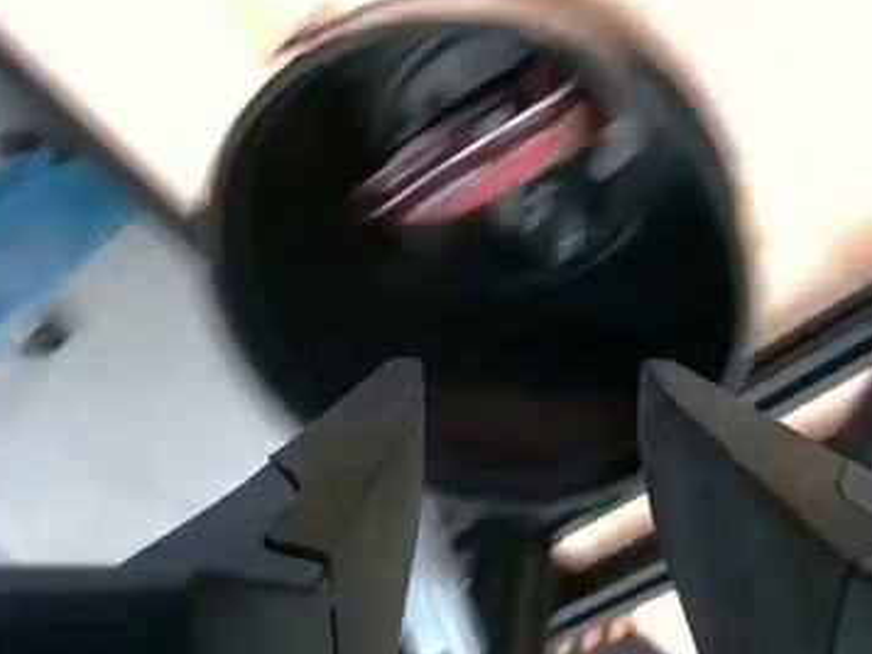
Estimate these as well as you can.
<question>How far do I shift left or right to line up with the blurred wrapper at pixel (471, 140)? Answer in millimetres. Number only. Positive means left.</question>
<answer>13</answer>
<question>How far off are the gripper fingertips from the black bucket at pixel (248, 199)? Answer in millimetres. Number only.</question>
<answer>136</answer>
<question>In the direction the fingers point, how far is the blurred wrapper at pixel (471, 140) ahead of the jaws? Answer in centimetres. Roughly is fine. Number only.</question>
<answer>18</answer>
